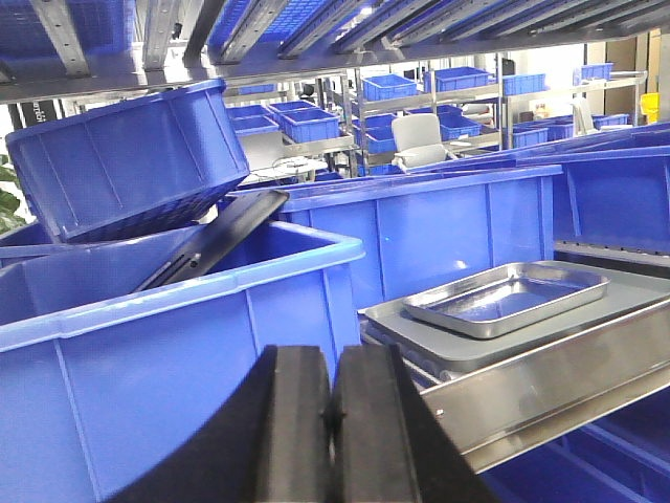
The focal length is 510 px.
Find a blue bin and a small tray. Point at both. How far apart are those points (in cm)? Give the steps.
Blue bin: at (138, 167), depth ≈ 84.3 cm
Small tray: at (487, 304), depth ≈ 72.0 cm
Difference in the image plane ≈ 56.7 cm
Depth difference = 84.3 - 72.0 = 12.3 cm
Distance = sqrt(difference in the image plane^2 + depth difference^2) = sqrt(56.7^2 + 12.3^2) = 58.0 cm
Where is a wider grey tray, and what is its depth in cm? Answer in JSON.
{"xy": [438, 350], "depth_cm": 57.1}
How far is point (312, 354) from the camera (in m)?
0.108
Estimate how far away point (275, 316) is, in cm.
42.5
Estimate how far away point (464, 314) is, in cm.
68.9
